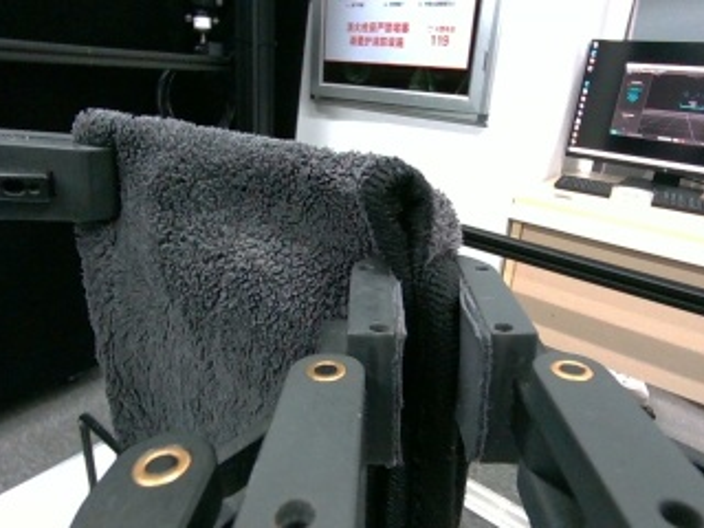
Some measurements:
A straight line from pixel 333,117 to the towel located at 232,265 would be 151 centimeters long.
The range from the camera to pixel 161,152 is 15 centimeters.
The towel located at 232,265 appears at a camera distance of 13 centimeters.
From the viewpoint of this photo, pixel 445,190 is 138 centimeters away.
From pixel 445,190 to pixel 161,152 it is 129 centimeters.
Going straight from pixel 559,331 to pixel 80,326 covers 143 centimeters.
